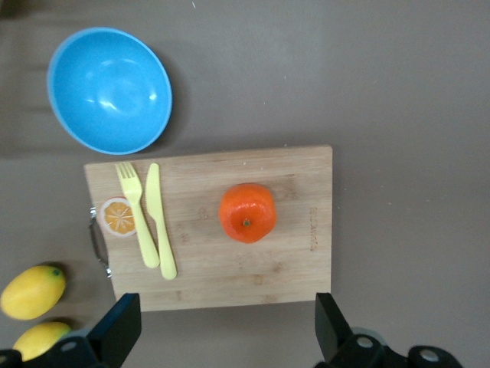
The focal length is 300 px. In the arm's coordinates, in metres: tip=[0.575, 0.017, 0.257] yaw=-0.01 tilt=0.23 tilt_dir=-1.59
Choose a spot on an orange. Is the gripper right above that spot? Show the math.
Orange: pixel (247, 208)
Spot straight below the gripper: (239, 176)
Gap right in the image ≈ 0.010 m
Gap up in the image ≈ -0.025 m
Image right, in the arm's axes = (cos(yaw), sin(yaw)) = (cos(-0.01), sin(-0.01)) = (1.000, -0.010)
Image up, in the arm's axes = (-sin(yaw), cos(yaw)) = (0.010, 1.000)
Move = gap right × image right + gap up × image up = 0.010 × (1.000, -0.010) + (-0.025) × (0.010, 1.000) = (0.010, -0.025) m
Target = tip + move = (0.575, 0.017) + (0.010, -0.025) = (0.585, -0.008) m
Distance to move = √(0.010² + (-0.025)²) = 0.027 m
Lined up (within 0.02 m)? 0.027 ≥ 0.02, so no
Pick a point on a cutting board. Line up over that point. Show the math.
Cutting board: pixel (285, 267)
Spot straight below the gripper: (239, 176)
Gap right in the image ≈ 0.063 m
Gap up in the image ≈ -0.141 m
Image right, in the arm's axes = (cos(yaw), sin(yaw)) = (cos(-0.01), sin(-0.01)) = (1.000, -0.010)
Image up, in the arm's axes = (-sin(yaw), cos(yaw)) = (0.010, 1.000)
Move = gap right × image right + gap up × image up = 0.063 × (1.000, -0.010) + (-0.141) × (0.010, 1.000) = (0.062, -0.142) m
Target = tip + move = (0.575, 0.017) + (0.062, -0.142) = (0.637, -0.125) m
Distance to move = √(0.062² + (-0.142)²) = 0.155 m
Lined up already (within 0.02 m)? 0.155 ≥ 0.02, so no
